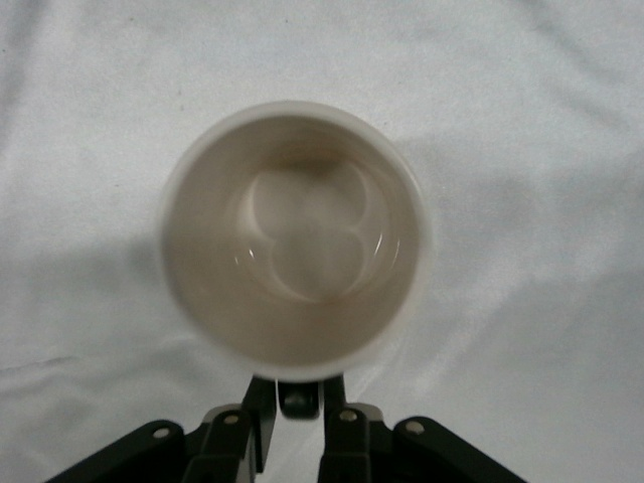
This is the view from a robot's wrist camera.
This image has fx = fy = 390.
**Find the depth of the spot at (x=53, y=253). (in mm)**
~230 millimeters

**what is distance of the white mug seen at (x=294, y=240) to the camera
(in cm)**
~20.7 centimeters

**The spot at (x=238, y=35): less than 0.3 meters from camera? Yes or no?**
Yes

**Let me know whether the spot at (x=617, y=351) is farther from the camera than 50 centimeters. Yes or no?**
No

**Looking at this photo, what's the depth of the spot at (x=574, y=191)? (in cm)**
~20.4 centimeters

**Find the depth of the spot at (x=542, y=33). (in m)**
~0.194 meters

